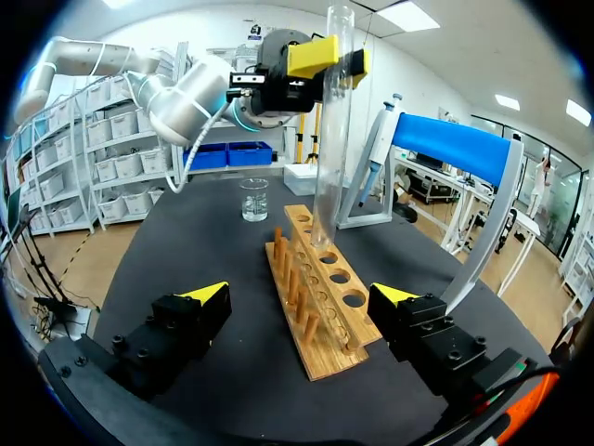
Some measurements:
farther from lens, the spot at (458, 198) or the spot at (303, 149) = The spot at (458, 198)
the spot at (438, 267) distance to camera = 32 centimeters
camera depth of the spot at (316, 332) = 20 centimeters
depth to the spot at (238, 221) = 43 centimeters
